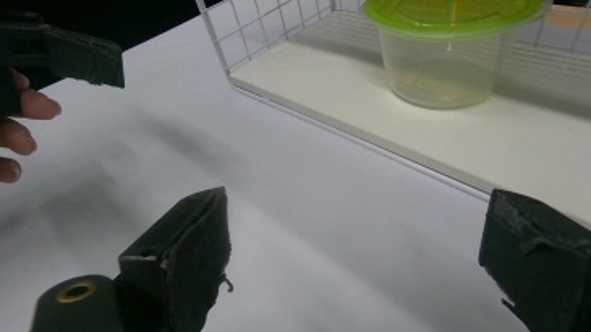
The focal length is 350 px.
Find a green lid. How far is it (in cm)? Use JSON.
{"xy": [425, 18], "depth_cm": 20.3}
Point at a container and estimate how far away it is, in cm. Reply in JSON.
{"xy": [446, 36], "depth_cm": 18.8}
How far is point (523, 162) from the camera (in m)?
0.20
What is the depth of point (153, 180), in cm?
26.2
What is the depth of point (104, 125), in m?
0.33
